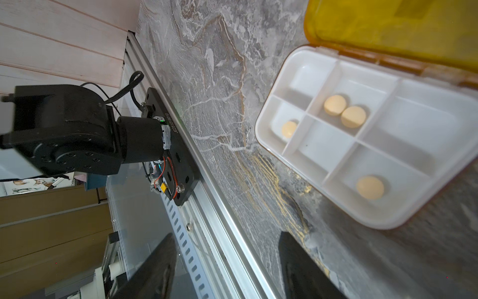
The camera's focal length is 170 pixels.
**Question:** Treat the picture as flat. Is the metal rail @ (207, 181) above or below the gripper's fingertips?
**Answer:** Above

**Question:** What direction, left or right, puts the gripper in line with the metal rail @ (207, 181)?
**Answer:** Left

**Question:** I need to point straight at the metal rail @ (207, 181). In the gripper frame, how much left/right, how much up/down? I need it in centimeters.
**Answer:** 2.9cm to the left, then 3.8cm down

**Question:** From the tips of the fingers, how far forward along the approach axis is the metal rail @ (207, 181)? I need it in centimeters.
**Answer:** 10.3cm

